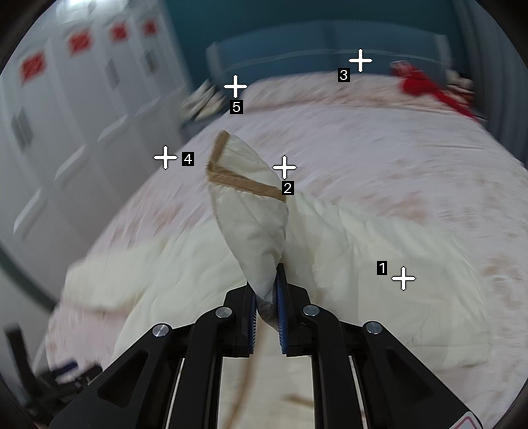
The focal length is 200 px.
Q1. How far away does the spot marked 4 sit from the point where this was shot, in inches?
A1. 60.2 inches

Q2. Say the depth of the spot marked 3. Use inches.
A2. 39.2 inches

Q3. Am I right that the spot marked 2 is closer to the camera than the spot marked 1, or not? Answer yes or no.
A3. No

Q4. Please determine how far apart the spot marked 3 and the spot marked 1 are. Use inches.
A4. 59.6 inches

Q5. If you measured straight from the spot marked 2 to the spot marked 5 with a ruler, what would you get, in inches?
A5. 50.6 inches

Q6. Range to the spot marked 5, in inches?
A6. 54.0 inches

